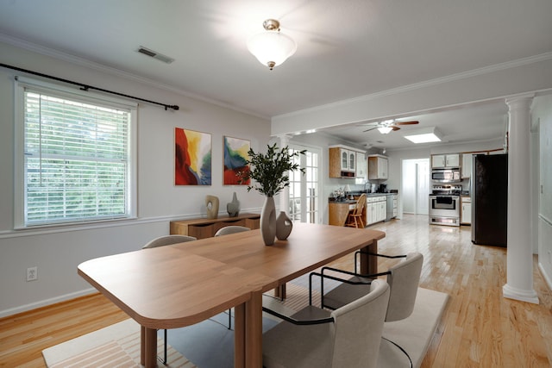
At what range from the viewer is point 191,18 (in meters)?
2.02

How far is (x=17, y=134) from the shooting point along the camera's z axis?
2389 mm

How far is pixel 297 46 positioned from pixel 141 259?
2.13 meters

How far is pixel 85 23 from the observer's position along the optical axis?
2100 mm

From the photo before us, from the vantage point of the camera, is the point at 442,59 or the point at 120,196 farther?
the point at 120,196

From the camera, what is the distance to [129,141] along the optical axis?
3.13 metres

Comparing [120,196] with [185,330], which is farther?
[120,196]

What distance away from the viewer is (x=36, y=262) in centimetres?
253

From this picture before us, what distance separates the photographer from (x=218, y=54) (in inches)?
101

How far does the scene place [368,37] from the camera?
2264 mm

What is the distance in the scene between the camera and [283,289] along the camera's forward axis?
2805 millimetres

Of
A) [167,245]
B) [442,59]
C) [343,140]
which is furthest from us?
[343,140]

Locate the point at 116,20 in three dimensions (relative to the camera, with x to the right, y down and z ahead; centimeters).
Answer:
(-123, -126, 205)

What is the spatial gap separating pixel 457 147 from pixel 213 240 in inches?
326

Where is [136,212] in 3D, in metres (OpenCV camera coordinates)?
(-1.67, 0.34, 3.20)

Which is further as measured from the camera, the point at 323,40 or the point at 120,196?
the point at 120,196

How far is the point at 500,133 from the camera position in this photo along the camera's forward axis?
6453 millimetres

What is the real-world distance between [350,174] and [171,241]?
19.2ft

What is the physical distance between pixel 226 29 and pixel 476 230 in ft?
19.2

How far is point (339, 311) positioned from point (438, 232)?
6763mm

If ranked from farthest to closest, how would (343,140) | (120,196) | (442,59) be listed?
(343,140)
(120,196)
(442,59)

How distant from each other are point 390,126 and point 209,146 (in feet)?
10.7

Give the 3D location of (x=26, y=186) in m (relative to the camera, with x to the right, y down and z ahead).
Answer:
(-2.31, 0.02, 2.46)
